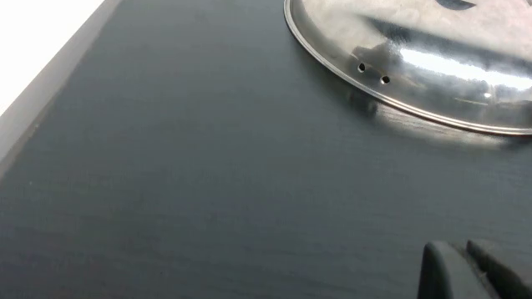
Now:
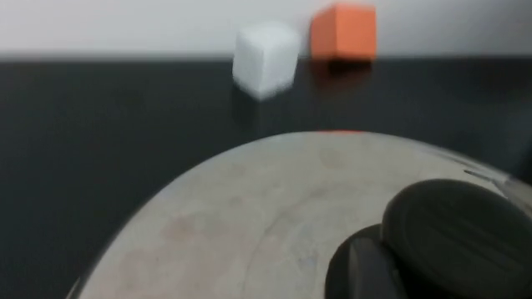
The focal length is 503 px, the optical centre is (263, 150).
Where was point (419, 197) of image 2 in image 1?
out of view
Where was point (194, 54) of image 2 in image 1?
out of view
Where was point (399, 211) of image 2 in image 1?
out of view
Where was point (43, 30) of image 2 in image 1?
out of view
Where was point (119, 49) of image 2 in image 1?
out of view
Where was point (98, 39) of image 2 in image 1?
out of view
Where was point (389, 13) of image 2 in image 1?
out of view
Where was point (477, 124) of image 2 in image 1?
out of view
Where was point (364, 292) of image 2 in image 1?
on the gripper
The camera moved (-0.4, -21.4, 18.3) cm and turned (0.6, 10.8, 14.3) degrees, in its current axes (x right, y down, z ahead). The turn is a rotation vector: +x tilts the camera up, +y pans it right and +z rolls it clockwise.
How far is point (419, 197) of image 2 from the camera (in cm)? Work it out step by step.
Match in image 1: out of view, so can't triangulate
Estimated depth ≈ 11.7 cm
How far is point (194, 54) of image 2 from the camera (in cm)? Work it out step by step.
Match in image 1: out of view, so can't triangulate
Estimated depth ≈ 57.0 cm
